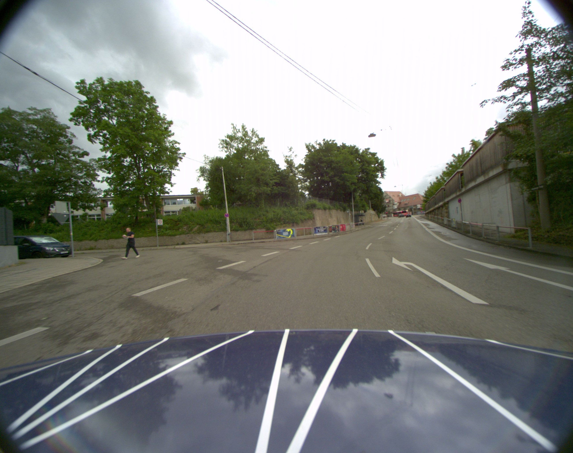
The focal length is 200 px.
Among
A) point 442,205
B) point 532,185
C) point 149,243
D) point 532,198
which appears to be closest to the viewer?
point 532,185

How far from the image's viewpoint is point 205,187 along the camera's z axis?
30133mm

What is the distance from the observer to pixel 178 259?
11168 millimetres

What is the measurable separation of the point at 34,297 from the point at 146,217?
985 inches

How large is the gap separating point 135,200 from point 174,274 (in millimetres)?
21490

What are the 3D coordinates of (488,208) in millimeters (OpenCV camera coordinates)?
(16564, -1644, 16624)

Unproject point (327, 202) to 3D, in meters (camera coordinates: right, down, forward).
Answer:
(7.43, -4.82, 37.71)

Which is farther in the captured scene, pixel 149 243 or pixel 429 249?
pixel 149 243

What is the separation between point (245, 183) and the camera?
27970 mm

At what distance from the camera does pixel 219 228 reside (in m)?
23.7

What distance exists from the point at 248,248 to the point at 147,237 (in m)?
15.7

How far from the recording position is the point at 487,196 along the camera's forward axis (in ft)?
54.1

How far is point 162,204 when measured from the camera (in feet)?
95.4

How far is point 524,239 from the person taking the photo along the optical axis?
11135 mm

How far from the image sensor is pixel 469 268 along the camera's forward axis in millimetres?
7493

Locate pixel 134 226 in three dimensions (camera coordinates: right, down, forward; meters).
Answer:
(-19.17, -0.25, 25.24)

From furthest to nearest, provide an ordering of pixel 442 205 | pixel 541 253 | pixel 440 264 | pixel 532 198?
pixel 442 205 > pixel 532 198 > pixel 541 253 > pixel 440 264

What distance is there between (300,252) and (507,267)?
912 centimetres

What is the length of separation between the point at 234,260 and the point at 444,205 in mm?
36473

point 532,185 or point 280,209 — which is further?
point 280,209

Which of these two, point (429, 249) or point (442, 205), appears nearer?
point (429, 249)

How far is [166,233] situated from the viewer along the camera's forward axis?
23.6m

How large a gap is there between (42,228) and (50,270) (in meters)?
24.3
